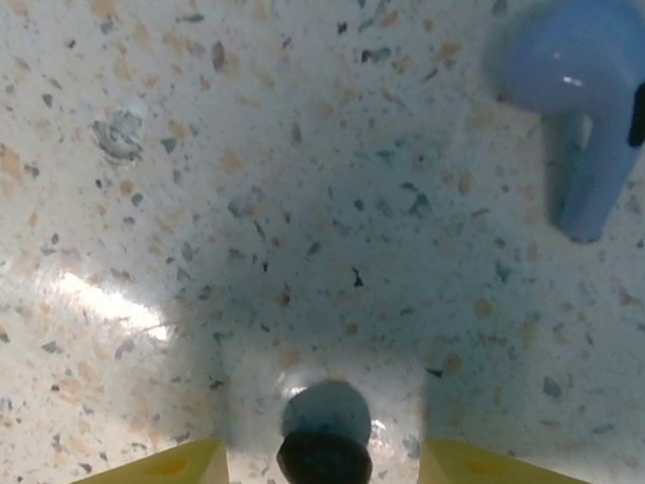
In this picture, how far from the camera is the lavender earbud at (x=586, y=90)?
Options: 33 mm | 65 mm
65 mm
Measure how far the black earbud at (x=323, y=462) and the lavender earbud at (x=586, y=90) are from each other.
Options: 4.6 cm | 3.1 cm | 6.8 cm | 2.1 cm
6.8 cm
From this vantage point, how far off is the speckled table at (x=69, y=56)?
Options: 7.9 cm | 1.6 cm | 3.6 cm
7.9 cm
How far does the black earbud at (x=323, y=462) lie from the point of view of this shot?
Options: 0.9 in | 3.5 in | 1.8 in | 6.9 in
3.5 in
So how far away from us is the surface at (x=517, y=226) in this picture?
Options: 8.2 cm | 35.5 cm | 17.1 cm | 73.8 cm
8.2 cm
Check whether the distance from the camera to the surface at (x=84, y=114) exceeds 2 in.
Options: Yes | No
Yes
